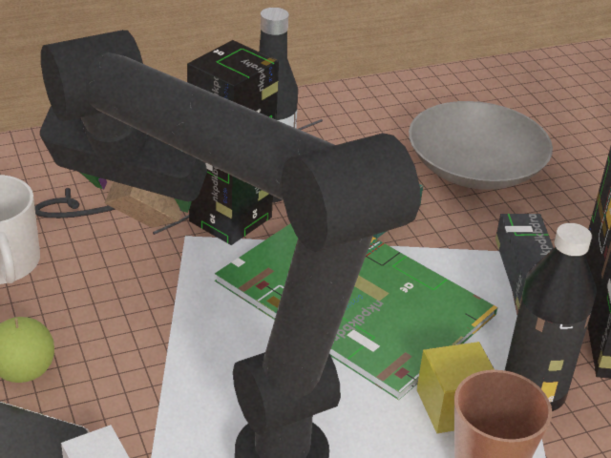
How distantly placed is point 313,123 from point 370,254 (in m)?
0.281

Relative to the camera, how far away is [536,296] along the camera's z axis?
1.003 meters

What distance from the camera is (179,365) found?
1101 mm

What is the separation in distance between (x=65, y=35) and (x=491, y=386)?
8.558ft

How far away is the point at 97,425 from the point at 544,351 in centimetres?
41.7

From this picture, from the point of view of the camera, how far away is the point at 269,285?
118.5cm

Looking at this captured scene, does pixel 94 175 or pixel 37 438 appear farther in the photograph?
pixel 94 175

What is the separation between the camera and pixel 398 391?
1.074 m

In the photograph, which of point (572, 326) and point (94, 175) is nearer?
point (572, 326)

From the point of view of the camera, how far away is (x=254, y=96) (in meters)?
1.160

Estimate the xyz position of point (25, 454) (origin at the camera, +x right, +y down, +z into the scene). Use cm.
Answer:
(-24.9, 20.0, 99.5)

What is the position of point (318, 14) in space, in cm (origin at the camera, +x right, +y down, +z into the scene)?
(4.1, -67.6, 353.5)

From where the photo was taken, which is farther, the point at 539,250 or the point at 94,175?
the point at 539,250

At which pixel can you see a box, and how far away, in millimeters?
(143, 205), 1153 millimeters

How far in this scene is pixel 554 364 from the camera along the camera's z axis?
1.037 metres

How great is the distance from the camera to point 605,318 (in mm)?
1103

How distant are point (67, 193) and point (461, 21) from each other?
2456 millimetres

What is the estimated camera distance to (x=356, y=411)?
3.497 feet
